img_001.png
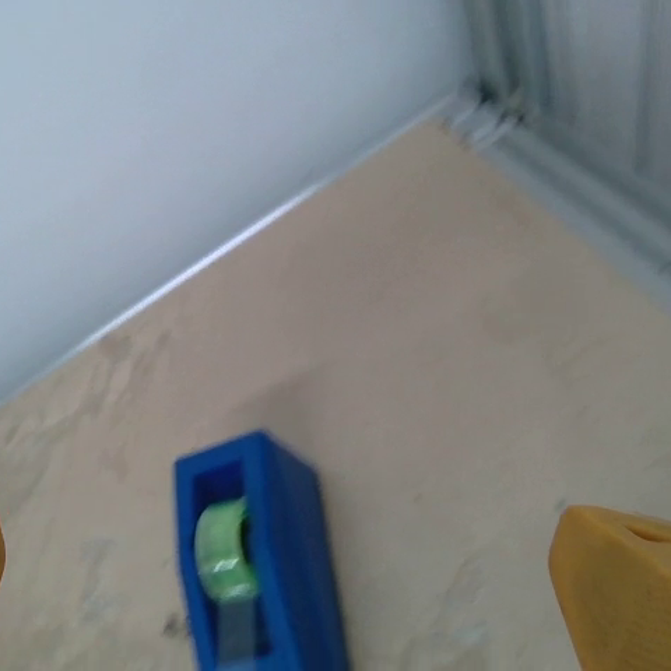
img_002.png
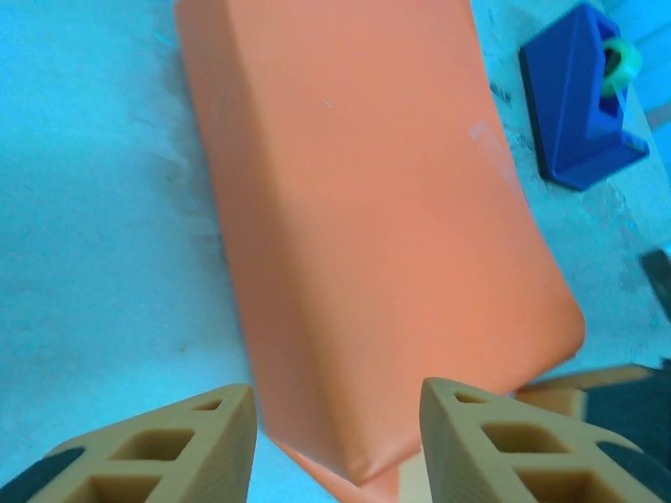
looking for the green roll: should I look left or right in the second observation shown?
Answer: right
